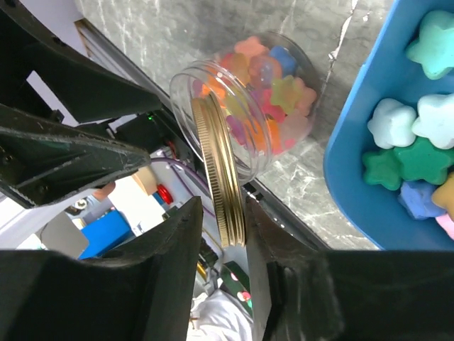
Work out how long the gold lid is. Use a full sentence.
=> The length of the gold lid is about 6.9 cm.
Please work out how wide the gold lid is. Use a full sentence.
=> The gold lid is roughly 1.2 cm across.
